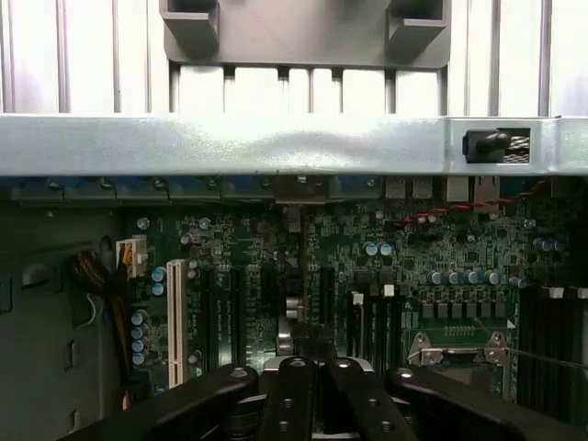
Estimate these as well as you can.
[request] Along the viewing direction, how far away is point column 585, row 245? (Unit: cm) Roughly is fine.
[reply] 26
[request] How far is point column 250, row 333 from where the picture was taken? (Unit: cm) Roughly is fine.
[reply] 25
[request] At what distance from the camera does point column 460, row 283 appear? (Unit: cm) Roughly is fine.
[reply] 25
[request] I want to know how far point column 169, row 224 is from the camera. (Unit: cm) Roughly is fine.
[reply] 25
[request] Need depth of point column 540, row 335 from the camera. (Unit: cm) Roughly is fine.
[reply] 26
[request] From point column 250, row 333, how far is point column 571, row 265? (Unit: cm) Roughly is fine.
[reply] 23
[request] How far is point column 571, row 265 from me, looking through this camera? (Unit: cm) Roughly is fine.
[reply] 26
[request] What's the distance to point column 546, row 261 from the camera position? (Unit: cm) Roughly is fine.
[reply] 26
